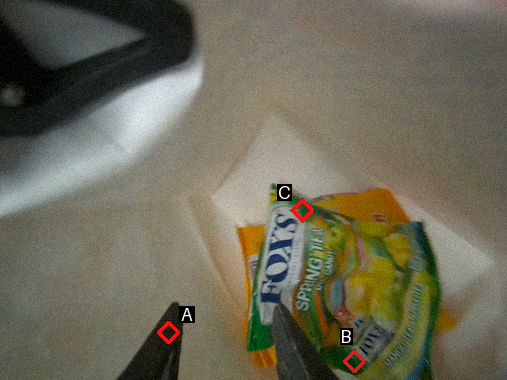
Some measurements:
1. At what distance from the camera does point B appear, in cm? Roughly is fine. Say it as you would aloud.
Nineteen centimetres.
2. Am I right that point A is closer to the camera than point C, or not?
Yes.
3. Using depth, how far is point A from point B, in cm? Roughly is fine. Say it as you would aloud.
Eighteen centimetres.
